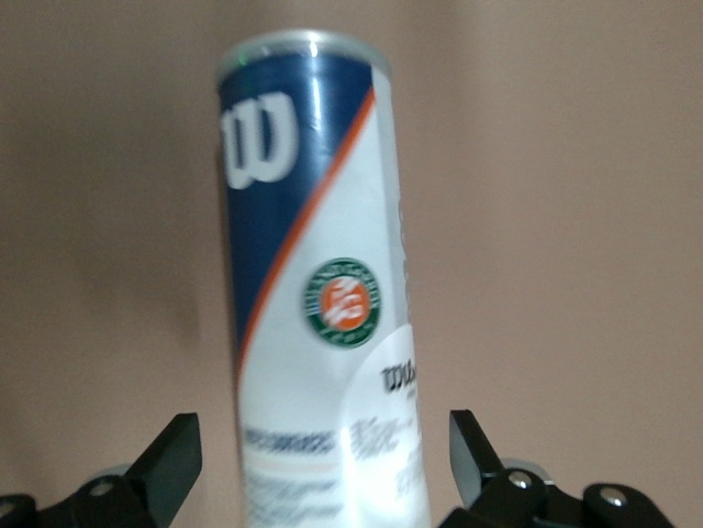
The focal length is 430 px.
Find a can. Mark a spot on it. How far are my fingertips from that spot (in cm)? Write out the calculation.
Where the fingertips would meet: at (326, 420), depth ≈ 16.4 cm
Can: at (331, 444), depth ≈ 14.0 cm
Ahead = object depth - fingertip depth = 14.0 - 16.4 = -2.4 cm
Right of the fingertips ≈ 0.3 cm
Down from the fingertips ≈ 0.0 cm
Straight-line distance = sqrt(ahead^2 + right^2 + down^2) = sqrt((-2.4)^2 + 0.3^2 + 0.0^2) = 2.4 cm
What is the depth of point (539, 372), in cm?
23.9
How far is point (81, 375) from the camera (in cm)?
19.7
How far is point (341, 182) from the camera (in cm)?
14.7
